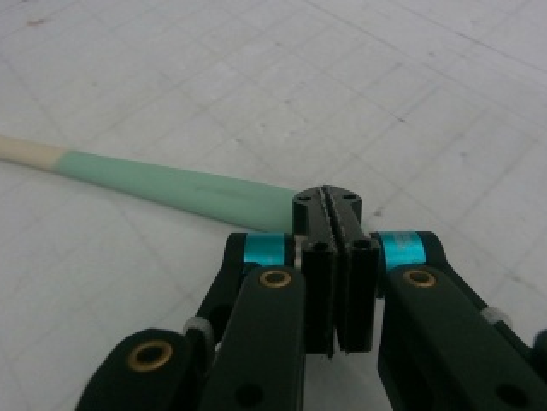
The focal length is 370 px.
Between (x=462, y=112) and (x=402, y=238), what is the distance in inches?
3.07

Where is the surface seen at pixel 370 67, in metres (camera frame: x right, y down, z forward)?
(0.040, -0.056, 0.151)

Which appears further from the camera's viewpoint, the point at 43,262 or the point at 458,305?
the point at 43,262

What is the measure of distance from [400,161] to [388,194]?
0.046 ft

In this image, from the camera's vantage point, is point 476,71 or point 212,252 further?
point 476,71

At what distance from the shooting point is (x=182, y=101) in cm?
15.2

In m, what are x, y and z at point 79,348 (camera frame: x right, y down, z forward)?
(-0.054, 0.040, 0.105)

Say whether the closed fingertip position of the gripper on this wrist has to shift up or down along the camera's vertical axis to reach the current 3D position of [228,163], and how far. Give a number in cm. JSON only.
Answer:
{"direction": "up", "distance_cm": 2.3}

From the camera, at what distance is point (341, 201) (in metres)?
0.09

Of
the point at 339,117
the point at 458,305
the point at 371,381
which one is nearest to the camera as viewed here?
the point at 458,305

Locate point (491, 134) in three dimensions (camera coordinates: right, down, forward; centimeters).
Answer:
(7.6, -2.5, 12.7)

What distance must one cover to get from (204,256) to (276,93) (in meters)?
0.07

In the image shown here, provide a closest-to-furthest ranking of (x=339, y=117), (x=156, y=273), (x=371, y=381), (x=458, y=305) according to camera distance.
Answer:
1. (x=458, y=305)
2. (x=371, y=381)
3. (x=156, y=273)
4. (x=339, y=117)

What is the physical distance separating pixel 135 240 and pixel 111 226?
0.01 meters

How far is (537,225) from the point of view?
108 mm

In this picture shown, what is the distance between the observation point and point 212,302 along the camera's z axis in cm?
7.3

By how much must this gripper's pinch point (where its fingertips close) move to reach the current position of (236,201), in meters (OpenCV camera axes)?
(-0.024, -0.010, 0.004)

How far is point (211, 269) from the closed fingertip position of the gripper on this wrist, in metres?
0.03

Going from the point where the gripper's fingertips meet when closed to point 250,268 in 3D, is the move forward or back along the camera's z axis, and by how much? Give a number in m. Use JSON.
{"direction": "back", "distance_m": 0.031}

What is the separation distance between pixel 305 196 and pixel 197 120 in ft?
0.23

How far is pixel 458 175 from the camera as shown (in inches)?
4.71

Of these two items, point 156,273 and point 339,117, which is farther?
point 339,117

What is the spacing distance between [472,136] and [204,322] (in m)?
0.11

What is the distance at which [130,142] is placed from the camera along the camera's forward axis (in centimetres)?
14.3

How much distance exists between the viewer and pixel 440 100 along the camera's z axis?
137 mm

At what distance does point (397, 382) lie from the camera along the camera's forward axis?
6.9 cm

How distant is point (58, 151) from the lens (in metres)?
0.14
